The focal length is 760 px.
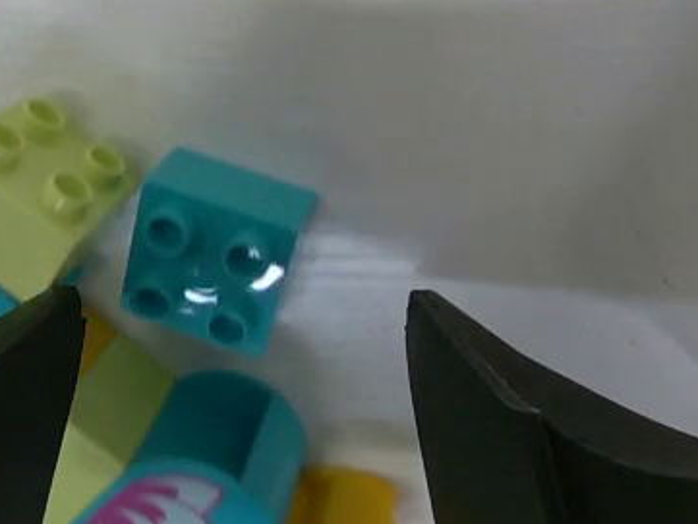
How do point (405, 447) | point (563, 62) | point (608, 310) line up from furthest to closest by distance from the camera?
1. point (405, 447)
2. point (608, 310)
3. point (563, 62)

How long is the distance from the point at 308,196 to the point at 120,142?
0.139ft

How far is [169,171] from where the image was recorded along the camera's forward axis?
146 millimetres

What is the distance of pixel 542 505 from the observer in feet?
0.258

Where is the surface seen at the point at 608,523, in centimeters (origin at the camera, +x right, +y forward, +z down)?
(2.1, 6.4, 2.1)

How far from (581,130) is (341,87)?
4.5 centimetres

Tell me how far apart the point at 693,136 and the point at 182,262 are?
9.7 centimetres

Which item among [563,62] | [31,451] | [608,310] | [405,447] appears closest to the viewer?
[31,451]

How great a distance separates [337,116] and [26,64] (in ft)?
0.220

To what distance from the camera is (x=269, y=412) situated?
6.87 inches

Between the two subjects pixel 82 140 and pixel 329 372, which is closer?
pixel 82 140

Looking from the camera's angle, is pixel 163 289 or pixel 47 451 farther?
pixel 163 289

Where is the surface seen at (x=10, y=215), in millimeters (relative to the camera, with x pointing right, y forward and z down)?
(-62, 134, -8)

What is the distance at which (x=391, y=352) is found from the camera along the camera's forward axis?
17.2 cm

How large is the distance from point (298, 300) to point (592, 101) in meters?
0.072

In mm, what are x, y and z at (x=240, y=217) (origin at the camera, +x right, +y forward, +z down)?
(-20, 140, -8)

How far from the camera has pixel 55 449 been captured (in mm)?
130

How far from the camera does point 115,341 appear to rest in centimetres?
17.6

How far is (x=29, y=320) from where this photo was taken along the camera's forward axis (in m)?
0.120

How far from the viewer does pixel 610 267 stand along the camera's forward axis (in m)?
0.155

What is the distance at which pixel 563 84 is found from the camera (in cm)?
14.0

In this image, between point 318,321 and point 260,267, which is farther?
point 318,321

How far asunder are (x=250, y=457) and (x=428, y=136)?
0.248ft
